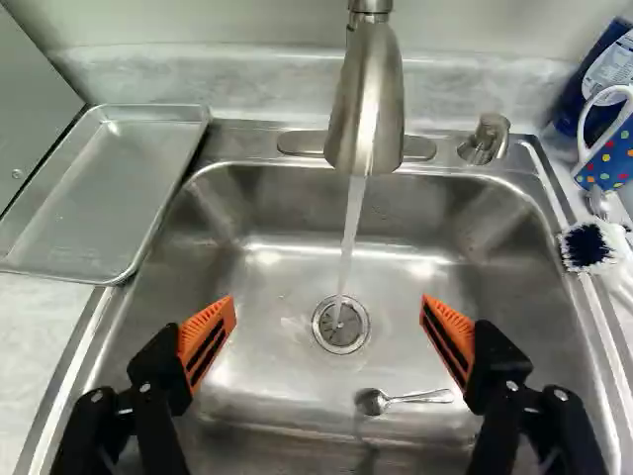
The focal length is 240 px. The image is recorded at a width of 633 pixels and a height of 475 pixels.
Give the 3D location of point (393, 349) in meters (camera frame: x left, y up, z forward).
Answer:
(-0.131, -0.197, 0.456)

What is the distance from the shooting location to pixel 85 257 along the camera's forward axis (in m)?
0.306

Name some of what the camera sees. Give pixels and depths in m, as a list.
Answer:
- round drain [341, 326]: 0.479 m
- small metal spoon [373, 402]: 0.418 m
- brushed-metal faucet [366, 103]: 0.138 m
- rectangular stainless-steel sink [476, 282]: 0.441 m
- shallow silver metal tray [99, 198]: 0.354 m

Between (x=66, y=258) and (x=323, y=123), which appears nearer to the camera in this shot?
(x=66, y=258)

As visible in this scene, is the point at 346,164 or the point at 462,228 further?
the point at 462,228

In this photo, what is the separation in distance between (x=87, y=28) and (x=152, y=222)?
0.360 metres

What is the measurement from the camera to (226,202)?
1.428 feet

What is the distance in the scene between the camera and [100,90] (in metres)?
0.411

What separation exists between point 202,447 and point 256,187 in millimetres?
437

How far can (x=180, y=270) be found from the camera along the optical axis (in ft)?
1.212

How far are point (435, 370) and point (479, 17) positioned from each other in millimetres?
562

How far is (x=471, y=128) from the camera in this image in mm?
411

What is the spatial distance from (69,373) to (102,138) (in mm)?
392

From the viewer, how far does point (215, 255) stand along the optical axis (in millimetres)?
451

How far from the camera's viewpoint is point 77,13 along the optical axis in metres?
0.333

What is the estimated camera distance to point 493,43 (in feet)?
1.116

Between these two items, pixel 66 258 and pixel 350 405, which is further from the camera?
pixel 350 405

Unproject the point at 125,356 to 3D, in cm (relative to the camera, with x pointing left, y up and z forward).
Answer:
(24.2, -13.2, 28.2)
